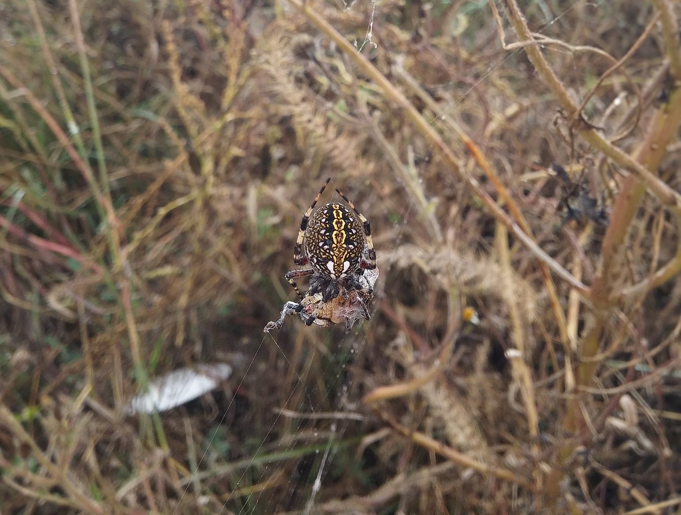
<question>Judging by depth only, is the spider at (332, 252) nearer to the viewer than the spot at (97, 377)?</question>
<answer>yep</answer>
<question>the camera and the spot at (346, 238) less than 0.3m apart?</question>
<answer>yep</answer>
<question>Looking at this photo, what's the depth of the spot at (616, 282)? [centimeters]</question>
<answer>Approximately 15.9cm.</answer>
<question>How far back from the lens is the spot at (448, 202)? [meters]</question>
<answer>The camera is 0.212m from the spot at (448, 202).</answer>
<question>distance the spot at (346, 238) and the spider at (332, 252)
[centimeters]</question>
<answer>Approximately 0.4cm.</answer>
